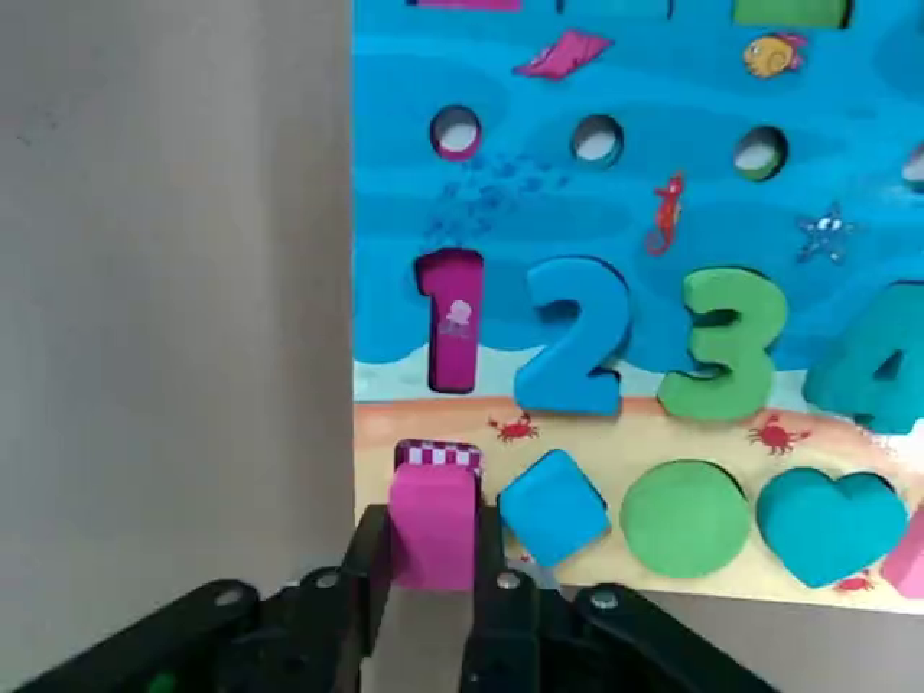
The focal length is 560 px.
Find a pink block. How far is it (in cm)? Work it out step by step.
Position in the image: (430, 498)
Edges: (429, 589), (434, 467)
Size in pixels = √((434 − 429)² + (589 − 467)²) = 122 px
True size ≈ 3.3 cm
Depth = focal length × true size ÷ size in pixels = 560 × 3.3 ÷ 122 = 15.1 cm
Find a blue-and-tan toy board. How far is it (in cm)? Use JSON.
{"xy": [640, 215], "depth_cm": 12.8}
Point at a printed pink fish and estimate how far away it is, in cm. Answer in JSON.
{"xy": [575, 49], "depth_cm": 11.8}
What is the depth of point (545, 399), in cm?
14.0
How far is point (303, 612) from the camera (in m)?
0.097
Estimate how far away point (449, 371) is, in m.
0.144
